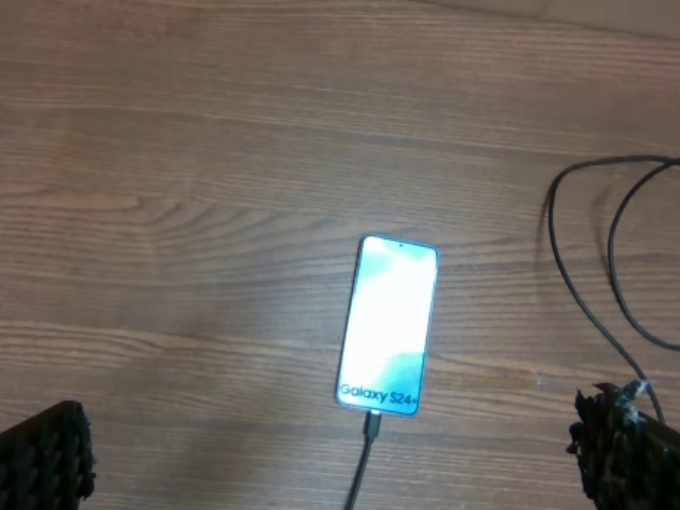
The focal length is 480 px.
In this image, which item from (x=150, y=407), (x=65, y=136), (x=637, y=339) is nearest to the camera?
(x=150, y=407)

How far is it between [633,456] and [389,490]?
0.382 metres

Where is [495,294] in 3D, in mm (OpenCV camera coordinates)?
(151, 39, 472)

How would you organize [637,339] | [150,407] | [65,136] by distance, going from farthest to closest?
[637,339]
[65,136]
[150,407]

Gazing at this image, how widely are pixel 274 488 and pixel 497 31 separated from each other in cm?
51.7

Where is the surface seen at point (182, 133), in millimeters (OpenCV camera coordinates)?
(-153, -117, 460)

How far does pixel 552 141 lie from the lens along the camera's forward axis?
515 millimetres

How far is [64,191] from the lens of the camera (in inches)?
17.06

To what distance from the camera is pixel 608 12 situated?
0.550m

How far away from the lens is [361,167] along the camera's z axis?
1.570 feet

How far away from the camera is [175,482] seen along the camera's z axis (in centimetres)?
40.0

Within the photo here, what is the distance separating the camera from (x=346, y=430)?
1.404 feet

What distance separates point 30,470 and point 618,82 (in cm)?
62.9

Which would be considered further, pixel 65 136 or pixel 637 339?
pixel 637 339

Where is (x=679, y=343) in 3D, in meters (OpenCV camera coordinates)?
(0.339, 0.089, 0.489)

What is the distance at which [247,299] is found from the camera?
438 millimetres

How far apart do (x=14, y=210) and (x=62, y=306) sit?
0.331ft

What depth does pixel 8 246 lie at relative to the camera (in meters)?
0.417

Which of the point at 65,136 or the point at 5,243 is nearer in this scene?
the point at 5,243

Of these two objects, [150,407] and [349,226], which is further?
[349,226]

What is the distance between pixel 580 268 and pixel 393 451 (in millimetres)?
260

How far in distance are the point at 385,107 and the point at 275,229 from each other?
172 millimetres

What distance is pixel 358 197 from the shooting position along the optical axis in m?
0.472
